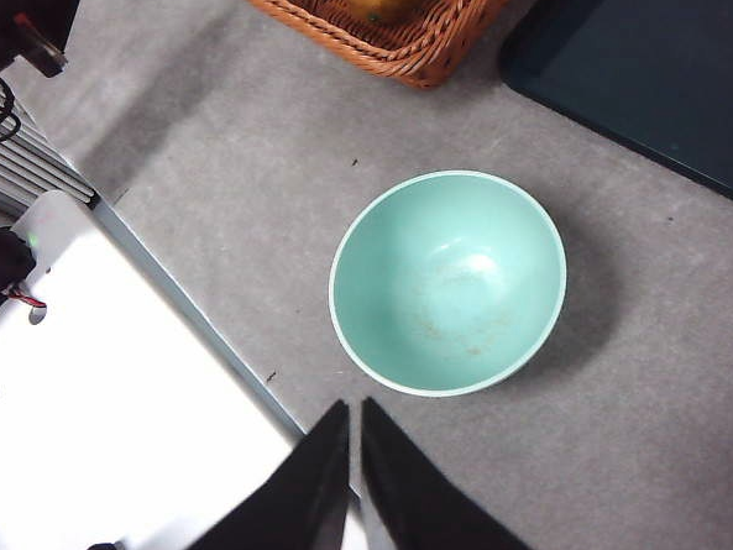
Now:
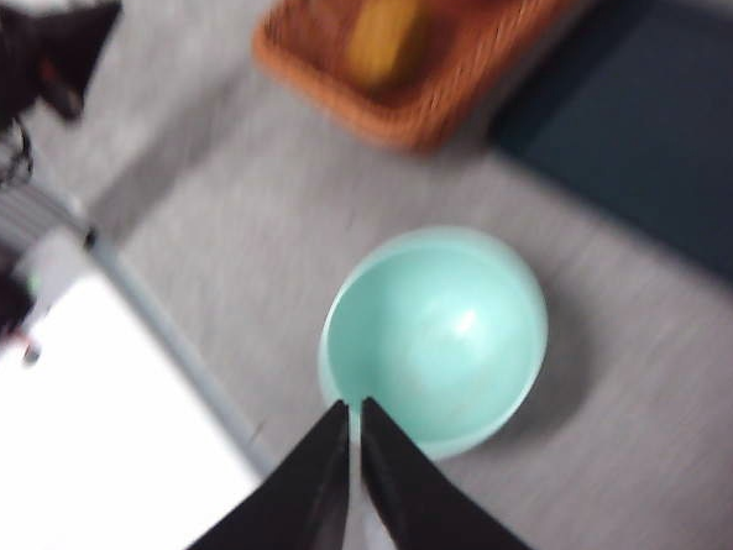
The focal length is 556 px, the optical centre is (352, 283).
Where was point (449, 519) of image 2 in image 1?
on the gripper
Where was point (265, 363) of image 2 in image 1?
[272, 314]
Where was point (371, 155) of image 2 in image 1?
[374, 91]
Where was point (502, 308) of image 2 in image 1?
[520, 243]
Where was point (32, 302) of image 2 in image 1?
[29, 263]
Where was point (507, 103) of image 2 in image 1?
[518, 27]
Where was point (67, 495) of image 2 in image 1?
[77, 455]
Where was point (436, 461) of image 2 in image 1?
[455, 404]
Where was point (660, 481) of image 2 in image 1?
[692, 413]
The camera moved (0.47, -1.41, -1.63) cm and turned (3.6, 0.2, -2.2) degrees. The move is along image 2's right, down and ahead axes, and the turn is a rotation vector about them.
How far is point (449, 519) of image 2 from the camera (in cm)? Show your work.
Same point in image 1: it moves with the camera, so can't triangulate
Depth ~ 7.5 cm
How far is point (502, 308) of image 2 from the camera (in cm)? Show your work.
Same point in image 1: (520, 243)
Lens distortion: small
With the camera's turn undone = (520, 243) rotated by (-3.6, -0.2, 2.2) degrees = (518, 284)
Parallax in y = 284 - 308 = -24 px
Pixels from centre = 284 - 283 = 1 px
Depth = (focal length * move down - pixels from centre * move ahead) / parallax = (556 * (-1.41) - 1 * (-1.63)) / (-24) = (-783.96 - (-1.63)) / (-24) = -782.33 / (-24) = 32.6 cm
